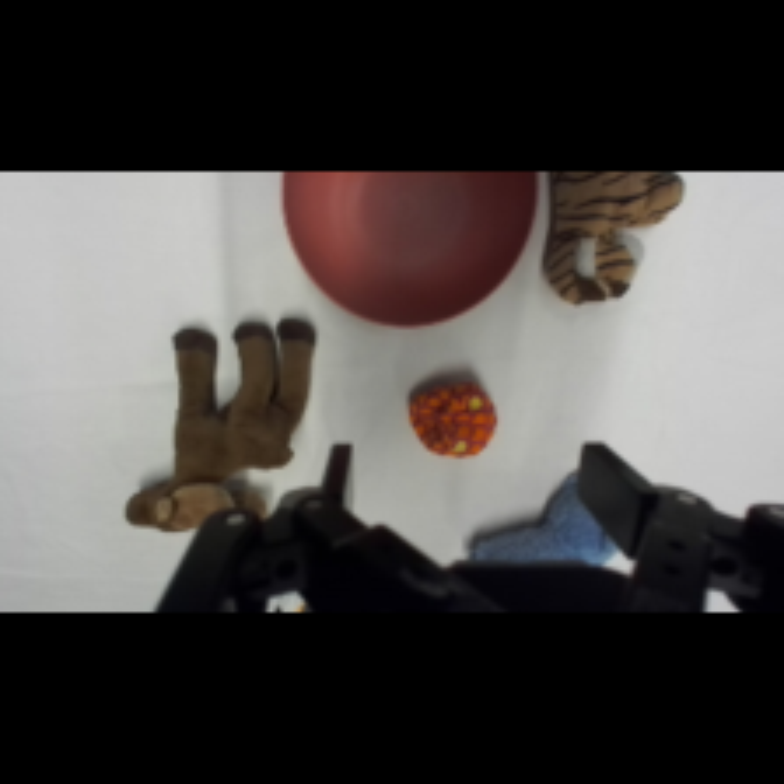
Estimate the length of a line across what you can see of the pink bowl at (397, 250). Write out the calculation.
Real size ≈ 16.4 cm
Edges: (295, 248), (523, 248)
Size in the image = 523 - 295 = 228 px
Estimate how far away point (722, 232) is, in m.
0.36
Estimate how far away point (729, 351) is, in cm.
39.1
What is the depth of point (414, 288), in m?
0.35
